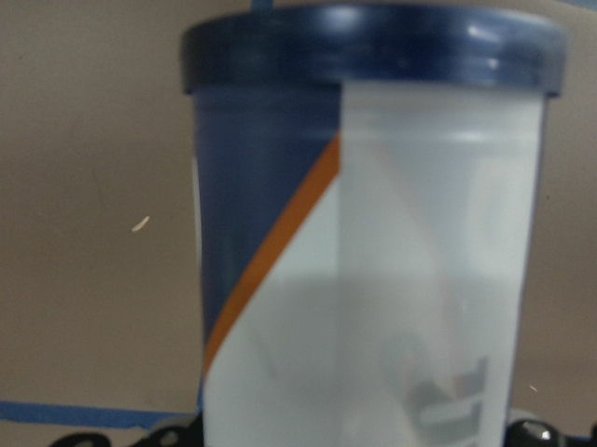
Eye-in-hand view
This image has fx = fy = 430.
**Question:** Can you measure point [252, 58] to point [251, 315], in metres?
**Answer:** It comes to 0.068 m.

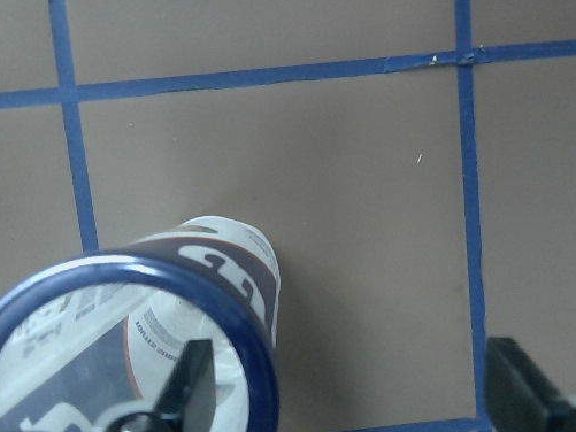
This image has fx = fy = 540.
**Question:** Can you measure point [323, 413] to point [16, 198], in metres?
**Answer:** It comes to 0.234 m.

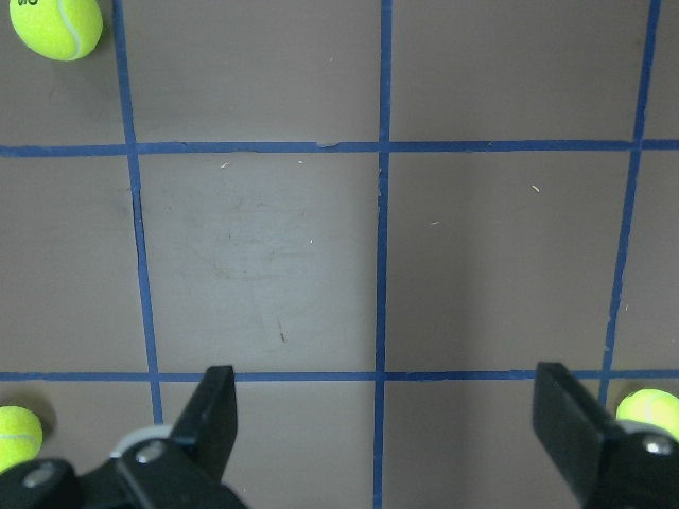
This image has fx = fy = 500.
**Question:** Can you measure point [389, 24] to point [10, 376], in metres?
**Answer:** It comes to 0.523 m.

